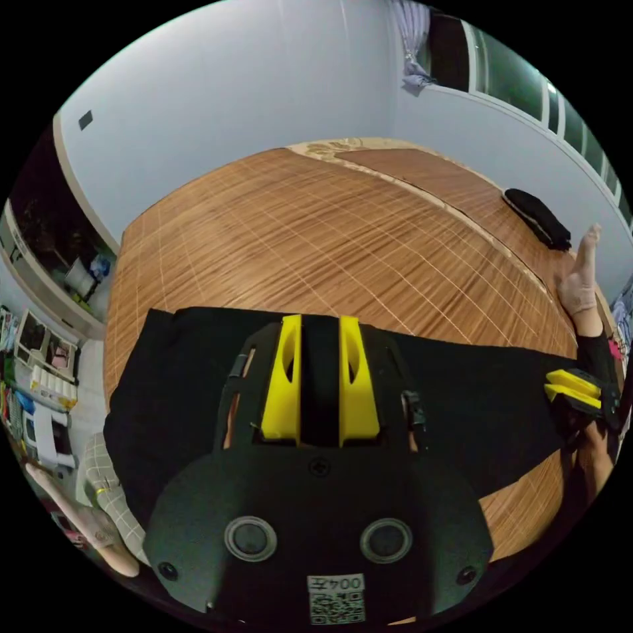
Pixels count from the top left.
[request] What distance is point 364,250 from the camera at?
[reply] about 34.3 centimetres
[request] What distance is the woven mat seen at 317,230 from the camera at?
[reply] about 38.4 centimetres
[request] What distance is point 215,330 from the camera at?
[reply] about 26.3 centimetres
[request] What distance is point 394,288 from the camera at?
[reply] about 29.6 centimetres
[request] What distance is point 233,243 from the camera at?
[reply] about 39.0 centimetres
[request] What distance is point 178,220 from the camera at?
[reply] about 50.8 centimetres
